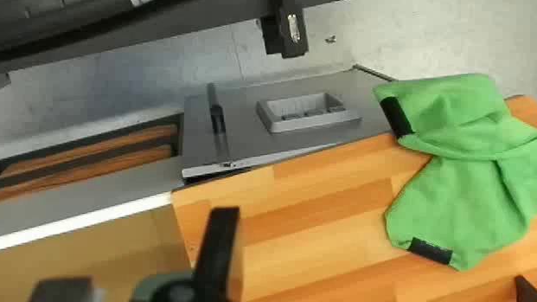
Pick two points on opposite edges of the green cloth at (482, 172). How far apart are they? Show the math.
Physical span ≈ 19.6 cm
Endpoints: (475, 74), (488, 255)
Apparent span = √((488 - 475)² + (255 - 74)²) = 181 px
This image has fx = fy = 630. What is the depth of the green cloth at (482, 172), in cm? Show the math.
Depth = focal length · physical span / apparent span = 630 · 19.6 / 181 = 68.2 cm
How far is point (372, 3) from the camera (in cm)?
122.1
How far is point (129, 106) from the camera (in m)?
1.19
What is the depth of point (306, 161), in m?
0.65
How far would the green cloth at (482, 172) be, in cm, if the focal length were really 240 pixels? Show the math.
Depth = focal length · physical span / apparent span = 240 · 19.6 / 181 = 26.0 cm
